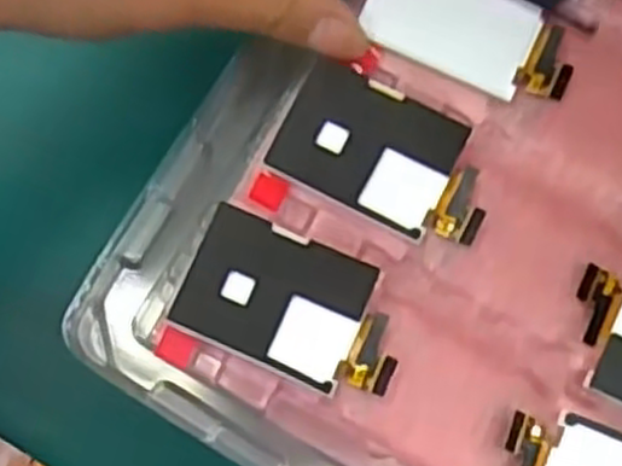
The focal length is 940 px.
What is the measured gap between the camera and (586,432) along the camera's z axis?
0.793ft

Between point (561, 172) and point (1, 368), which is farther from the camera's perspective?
point (1, 368)

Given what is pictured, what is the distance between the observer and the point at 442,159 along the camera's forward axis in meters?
0.251

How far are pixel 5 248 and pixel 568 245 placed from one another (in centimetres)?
21.1

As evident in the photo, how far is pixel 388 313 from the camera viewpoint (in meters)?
0.247

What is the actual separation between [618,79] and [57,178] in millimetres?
214

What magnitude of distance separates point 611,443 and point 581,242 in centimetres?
5.2

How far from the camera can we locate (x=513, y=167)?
0.844 feet

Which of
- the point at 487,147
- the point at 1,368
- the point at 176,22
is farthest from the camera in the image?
the point at 1,368

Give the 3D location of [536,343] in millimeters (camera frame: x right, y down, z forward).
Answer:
(59, 29, 250)

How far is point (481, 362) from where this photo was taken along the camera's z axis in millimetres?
248

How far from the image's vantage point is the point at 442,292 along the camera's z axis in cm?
25.0

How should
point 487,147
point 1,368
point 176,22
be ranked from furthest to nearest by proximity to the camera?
point 1,368 > point 487,147 > point 176,22

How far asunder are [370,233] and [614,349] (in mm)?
69

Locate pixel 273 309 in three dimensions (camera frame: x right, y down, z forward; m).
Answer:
(-0.010, 0.020, 0.242)

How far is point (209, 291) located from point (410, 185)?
0.196 ft

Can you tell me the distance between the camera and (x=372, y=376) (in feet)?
0.790

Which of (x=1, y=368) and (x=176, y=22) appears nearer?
(x=176, y=22)

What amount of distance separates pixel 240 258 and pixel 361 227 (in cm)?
3.4

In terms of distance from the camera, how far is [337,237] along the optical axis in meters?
0.251

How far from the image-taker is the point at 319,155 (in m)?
0.249

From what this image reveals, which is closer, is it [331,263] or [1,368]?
[331,263]

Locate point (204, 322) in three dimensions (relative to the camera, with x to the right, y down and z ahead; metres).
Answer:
(-0.027, 0.023, 0.241)
